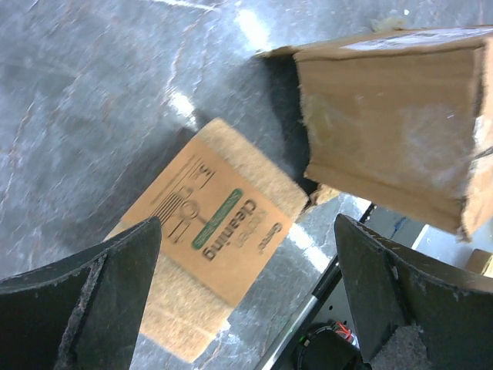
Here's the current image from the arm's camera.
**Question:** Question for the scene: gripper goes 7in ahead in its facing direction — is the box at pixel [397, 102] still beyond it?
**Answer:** nope

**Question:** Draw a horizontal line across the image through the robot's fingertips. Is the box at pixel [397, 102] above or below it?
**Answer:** above

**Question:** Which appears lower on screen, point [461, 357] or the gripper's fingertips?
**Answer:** point [461, 357]

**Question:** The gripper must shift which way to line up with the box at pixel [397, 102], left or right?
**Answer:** right

